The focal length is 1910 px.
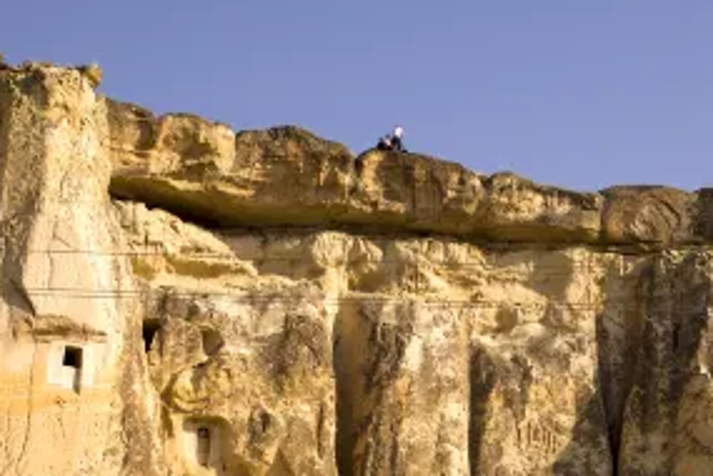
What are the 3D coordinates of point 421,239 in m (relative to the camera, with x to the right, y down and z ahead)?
(1.64, 0.03, 48.21)

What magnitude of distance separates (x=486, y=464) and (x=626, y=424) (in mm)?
3762

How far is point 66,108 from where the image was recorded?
127 feet

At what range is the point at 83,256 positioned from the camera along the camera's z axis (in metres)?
38.2

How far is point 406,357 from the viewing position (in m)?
45.6

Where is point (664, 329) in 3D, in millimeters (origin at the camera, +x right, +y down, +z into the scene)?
(7682, 2274, 47366)

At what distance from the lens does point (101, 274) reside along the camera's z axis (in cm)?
3849

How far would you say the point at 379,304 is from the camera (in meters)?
46.6

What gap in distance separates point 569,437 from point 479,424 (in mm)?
2303

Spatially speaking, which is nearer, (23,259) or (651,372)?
(23,259)

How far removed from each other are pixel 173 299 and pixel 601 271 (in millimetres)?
11536

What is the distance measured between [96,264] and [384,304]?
10092 mm

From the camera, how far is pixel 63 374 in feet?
123

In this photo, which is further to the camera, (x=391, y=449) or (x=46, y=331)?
(x=391, y=449)

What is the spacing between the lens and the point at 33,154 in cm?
3825

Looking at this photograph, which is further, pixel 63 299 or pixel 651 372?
pixel 651 372

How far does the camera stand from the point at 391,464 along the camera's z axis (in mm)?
44102

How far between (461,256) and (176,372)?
8766 mm

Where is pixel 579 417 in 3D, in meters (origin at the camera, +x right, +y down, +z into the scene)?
(5.48, 4.40, 46.71)

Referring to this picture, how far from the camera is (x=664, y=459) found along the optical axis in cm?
4568

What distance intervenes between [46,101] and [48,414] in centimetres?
632
